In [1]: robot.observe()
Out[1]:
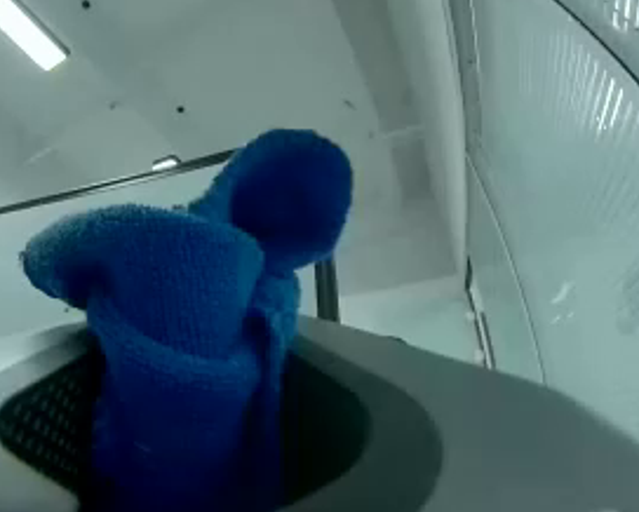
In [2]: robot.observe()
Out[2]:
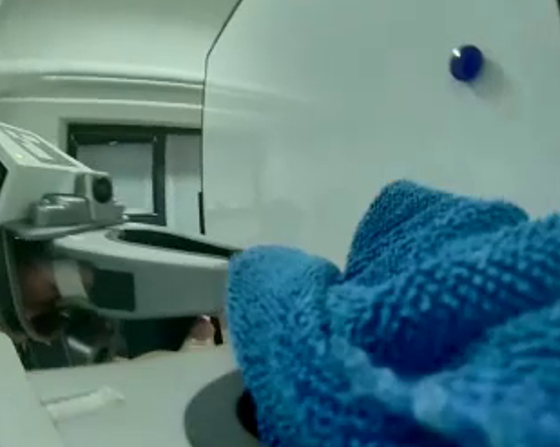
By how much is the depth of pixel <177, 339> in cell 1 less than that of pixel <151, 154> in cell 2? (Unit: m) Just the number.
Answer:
2.450
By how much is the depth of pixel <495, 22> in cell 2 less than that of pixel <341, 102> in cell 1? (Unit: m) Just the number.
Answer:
2.455
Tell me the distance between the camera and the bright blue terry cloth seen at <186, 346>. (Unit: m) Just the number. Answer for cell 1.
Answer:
0.074
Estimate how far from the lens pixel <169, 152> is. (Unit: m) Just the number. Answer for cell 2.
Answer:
2.565
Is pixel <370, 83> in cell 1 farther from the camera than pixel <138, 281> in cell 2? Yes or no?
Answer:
Yes.
